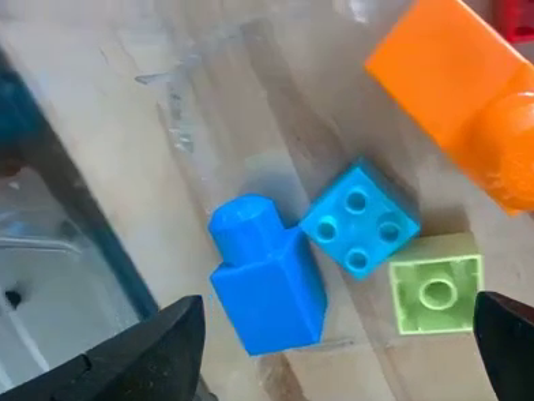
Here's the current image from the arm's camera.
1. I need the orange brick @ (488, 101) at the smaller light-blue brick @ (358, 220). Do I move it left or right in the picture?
Left
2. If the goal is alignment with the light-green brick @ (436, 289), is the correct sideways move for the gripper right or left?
Right
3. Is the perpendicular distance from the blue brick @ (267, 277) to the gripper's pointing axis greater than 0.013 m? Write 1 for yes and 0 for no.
1
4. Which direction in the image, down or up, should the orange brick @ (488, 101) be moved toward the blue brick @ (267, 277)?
Down
